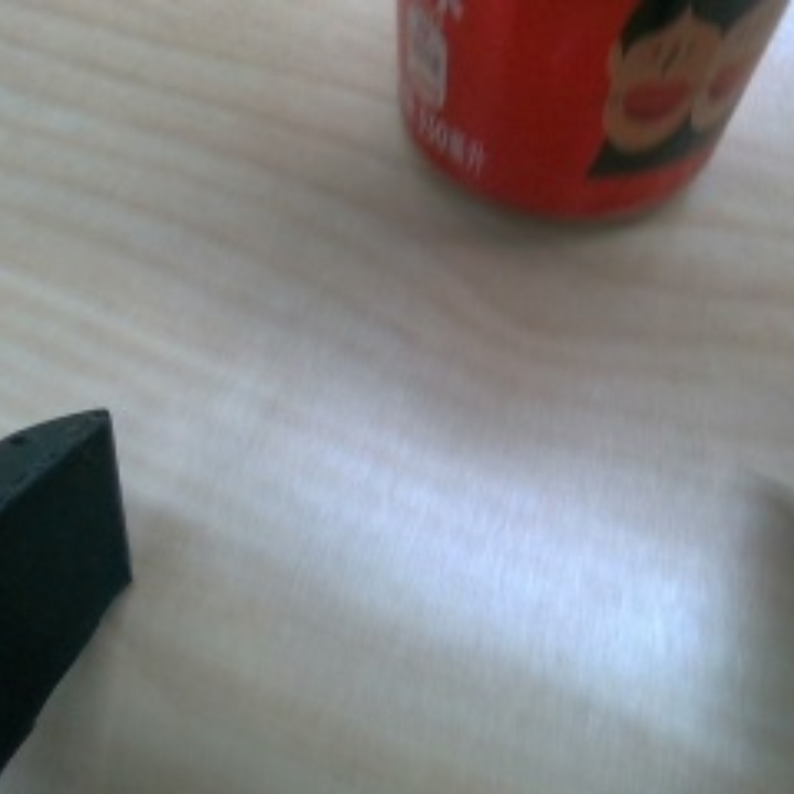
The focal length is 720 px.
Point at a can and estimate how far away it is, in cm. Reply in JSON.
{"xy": [587, 100], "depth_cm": 9.7}
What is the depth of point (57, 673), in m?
0.073
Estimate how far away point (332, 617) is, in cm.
9.4
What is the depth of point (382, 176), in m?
0.127
